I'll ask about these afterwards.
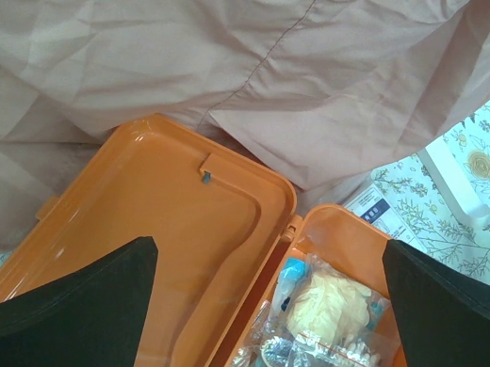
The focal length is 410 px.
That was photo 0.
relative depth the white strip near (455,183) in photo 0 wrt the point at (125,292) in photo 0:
334 mm.
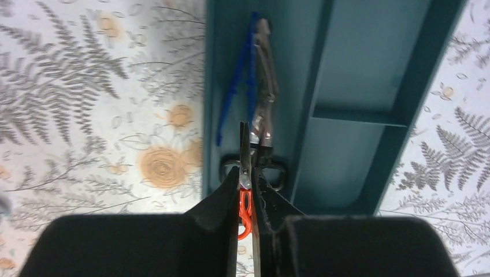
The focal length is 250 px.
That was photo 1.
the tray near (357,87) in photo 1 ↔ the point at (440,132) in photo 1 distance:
92 mm.
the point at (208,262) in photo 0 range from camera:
303 mm.
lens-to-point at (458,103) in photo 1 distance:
206 mm.
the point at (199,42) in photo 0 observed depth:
236 mm.
